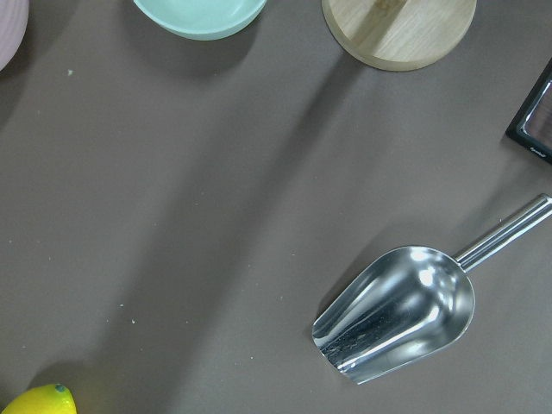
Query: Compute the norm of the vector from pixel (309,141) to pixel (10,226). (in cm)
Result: 29.7 cm
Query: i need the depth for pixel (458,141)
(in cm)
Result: 38.4 cm
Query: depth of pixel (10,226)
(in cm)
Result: 38.0 cm
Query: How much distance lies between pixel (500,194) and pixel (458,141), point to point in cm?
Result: 6.5 cm
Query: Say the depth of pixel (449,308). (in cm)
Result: 35.0 cm
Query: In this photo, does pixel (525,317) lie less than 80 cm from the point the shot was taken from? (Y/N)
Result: Y
